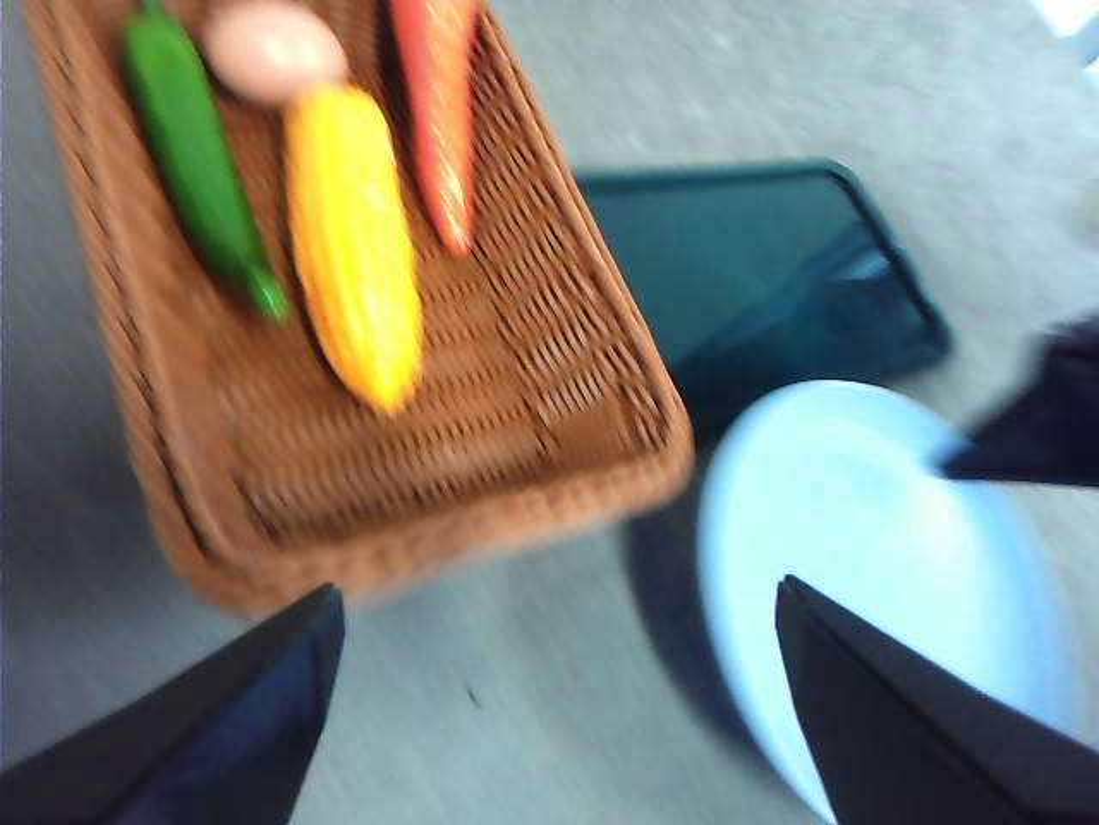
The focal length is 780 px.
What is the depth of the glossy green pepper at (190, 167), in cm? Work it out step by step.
Actual size ≈ 2.9 cm
Opposite edges: (161, 178), (231, 154)
Apparent size = √((231 − 161)² + (178 − 154)²) = 74 px
Distance from the camera = focal length × actual size ÷ apparent size = 780 × 2.9 ÷ 74 = 30.6 cm
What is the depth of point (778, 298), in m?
0.474
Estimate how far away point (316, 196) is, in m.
0.310
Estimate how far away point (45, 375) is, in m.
0.289
